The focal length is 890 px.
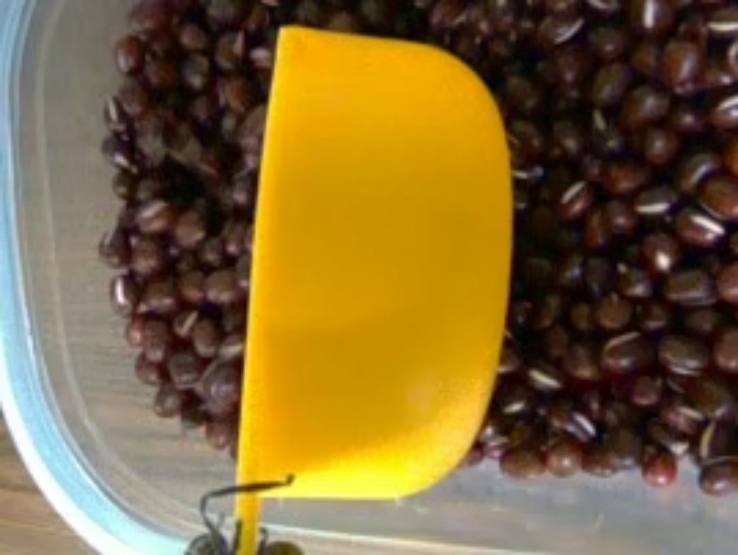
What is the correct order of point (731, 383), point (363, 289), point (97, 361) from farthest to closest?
1. point (97, 361)
2. point (731, 383)
3. point (363, 289)

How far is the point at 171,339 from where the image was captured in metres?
0.15

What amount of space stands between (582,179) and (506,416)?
0.128 feet

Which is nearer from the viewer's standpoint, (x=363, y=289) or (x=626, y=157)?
(x=363, y=289)

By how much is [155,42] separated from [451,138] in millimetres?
65

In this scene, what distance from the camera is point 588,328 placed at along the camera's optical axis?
0.457 ft

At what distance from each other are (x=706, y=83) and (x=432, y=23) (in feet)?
0.14

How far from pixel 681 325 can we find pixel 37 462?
0.10 metres

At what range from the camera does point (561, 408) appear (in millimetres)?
141

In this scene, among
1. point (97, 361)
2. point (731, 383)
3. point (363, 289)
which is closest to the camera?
point (363, 289)

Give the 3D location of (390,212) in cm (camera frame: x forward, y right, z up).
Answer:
(11.2, 0.2, 0.8)

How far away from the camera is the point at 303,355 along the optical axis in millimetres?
108

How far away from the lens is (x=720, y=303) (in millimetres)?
133

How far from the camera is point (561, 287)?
0.14 metres

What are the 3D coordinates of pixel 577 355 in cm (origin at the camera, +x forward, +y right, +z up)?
(13.8, 3.1, -1.2)

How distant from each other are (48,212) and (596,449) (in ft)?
0.32

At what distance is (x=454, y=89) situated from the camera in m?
0.12

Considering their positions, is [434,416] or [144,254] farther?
[144,254]

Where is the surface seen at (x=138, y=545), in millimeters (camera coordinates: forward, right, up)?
(134, -36, -41)

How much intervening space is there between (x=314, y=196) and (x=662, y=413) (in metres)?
0.06

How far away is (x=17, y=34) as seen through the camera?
0.460 feet

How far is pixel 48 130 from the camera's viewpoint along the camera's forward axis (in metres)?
0.15

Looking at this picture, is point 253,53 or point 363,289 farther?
point 253,53
